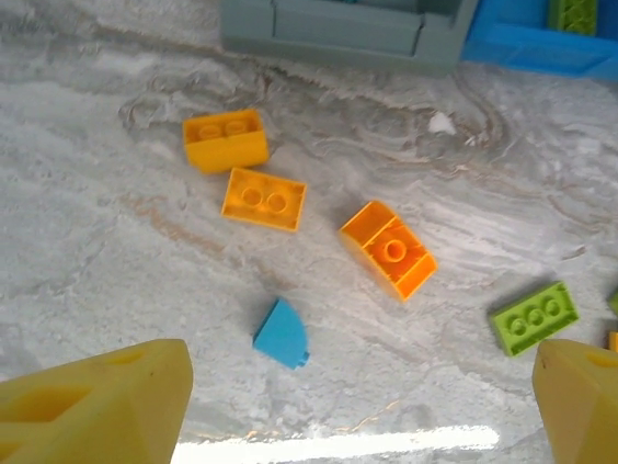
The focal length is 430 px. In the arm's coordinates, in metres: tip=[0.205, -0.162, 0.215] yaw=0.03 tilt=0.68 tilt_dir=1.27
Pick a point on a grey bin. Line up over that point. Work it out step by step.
Grey bin: at (329, 31)
Where the gripper would land: (291, 313)
Offset right in the picture ≈ 0.016 m
Offset up in the picture ≈ 0.170 m
Picture right, in the arm's axes = (cos(yaw), sin(yaw)) = (cos(0.03), sin(0.03)) = (1.000, 0.030)
Picture up, in the arm's axes = (-sin(yaw), cos(yaw)) = (-0.030, 1.000)
Move = offset right * picture right + offset up * picture up = 0.016 * (1.000, 0.030) + 0.170 * (-0.030, 1.000) = (0.011, 0.170) m
Target = tip + move = (0.205, -0.162) + (0.011, 0.170) = (0.216, 0.008) m
Length of the move = sqrt(0.011^2 + 0.170^2) = 0.170 m
Lined up before the move (within 0.02 m)? 0.170 >= 0.02, so no
